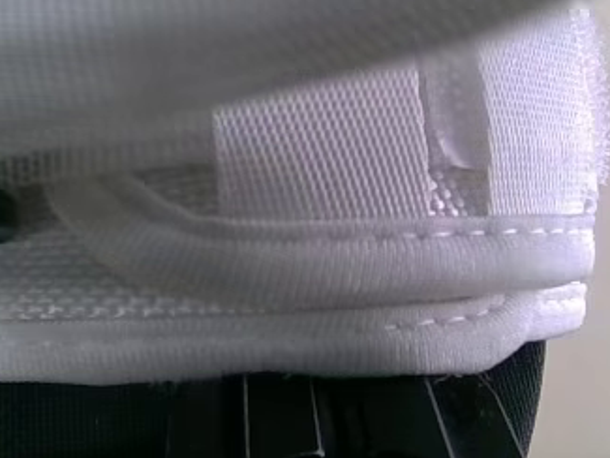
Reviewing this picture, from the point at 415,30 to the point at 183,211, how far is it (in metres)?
0.031

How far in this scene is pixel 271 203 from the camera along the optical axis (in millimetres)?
69

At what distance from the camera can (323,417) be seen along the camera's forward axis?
6.8cm

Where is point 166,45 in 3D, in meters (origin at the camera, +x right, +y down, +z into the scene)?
(-0.013, -0.018, 0.069)

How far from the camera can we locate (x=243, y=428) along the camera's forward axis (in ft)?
0.219

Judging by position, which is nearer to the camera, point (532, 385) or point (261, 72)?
point (261, 72)

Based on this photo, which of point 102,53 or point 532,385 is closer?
point 102,53

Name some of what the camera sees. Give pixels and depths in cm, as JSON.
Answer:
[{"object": "fastened white strap", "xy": [254, 164], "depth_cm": 7.0}]

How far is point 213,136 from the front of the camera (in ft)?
0.230

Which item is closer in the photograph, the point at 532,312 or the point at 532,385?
the point at 532,312

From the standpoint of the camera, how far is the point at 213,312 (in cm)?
6.9

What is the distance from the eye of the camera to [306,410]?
0.221ft

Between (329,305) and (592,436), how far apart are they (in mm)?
90

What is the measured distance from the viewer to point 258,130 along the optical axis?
2.79 inches

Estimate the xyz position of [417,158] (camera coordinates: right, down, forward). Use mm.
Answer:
(11, -7, 75)

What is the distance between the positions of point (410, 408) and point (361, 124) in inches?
1.11

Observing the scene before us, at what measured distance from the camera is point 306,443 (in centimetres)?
6.5

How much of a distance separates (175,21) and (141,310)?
1.11 inches
